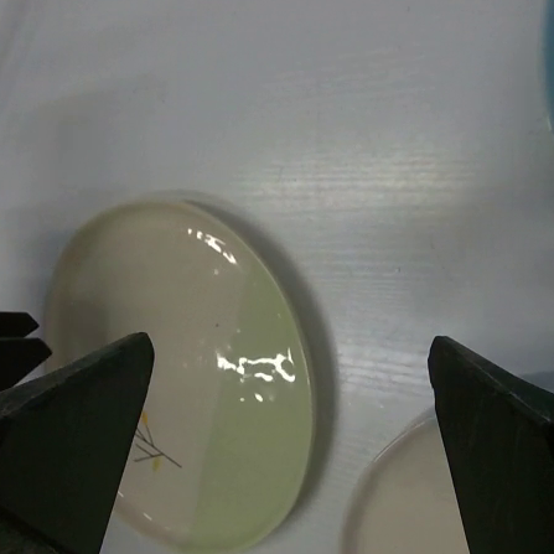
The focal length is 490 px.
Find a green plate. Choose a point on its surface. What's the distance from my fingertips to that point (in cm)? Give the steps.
Where the fingertips would meet: pixel (288, 346), depth ~ 14.9 cm
Green plate: pixel (197, 388), depth ~ 27.8 cm
Forward = object depth - fingertip depth = 27.8 - 14.9 = 12.9 cm
Right of the fingertips ~ -5.7 cm
Down from the fingertips ~ 4.0 cm
Total distance = sqrt(forward**2 + right**2 + down**2) = sqrt(12.9**2 + (-5.7)**2 + 4.0**2) = 14.7 cm
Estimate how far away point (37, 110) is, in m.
0.32
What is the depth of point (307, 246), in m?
0.23
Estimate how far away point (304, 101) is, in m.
0.23
